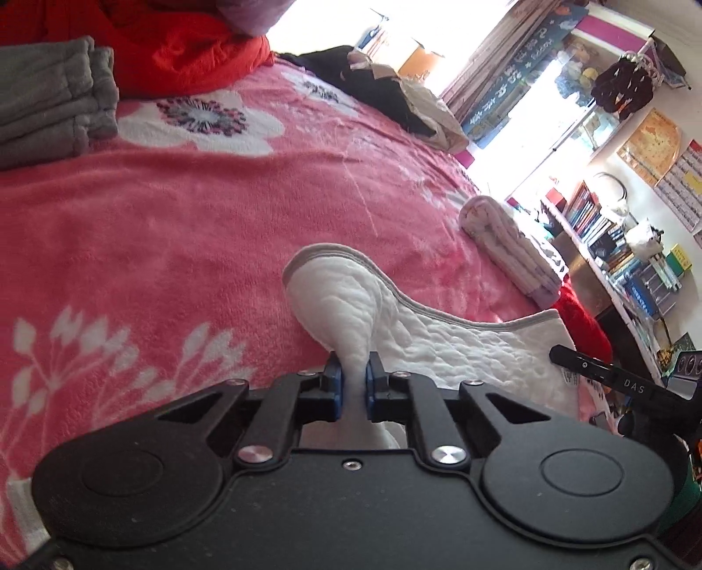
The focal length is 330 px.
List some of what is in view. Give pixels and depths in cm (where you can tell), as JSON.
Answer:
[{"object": "white quilted garment", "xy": [461, 347]}, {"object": "pink flowered bedspread", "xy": [176, 228], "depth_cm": 19.5}, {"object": "red jacket", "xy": [176, 44], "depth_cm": 26.4}]

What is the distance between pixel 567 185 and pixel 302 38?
2585mm

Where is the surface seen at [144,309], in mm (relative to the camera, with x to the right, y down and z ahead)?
(-113, 15, 151)

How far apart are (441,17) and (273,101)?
126.16 inches

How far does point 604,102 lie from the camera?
1152mm

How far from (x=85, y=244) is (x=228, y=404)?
15.1 cm

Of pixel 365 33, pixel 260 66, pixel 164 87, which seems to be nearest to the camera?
pixel 164 87

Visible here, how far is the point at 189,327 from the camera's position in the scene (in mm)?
164

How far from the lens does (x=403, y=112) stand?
870mm

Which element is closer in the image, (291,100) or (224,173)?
(224,173)

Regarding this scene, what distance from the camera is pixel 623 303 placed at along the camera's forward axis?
94.8 centimetres

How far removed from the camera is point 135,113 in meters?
0.24

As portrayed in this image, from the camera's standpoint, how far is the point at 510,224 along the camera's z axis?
19.94 inches

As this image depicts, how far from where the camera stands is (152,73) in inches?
9.63

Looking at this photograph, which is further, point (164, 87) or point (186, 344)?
point (164, 87)

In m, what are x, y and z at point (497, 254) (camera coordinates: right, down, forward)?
(0.250, -0.049, 0.526)

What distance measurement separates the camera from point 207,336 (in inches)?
6.60

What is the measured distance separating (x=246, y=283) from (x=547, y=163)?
1.87 meters
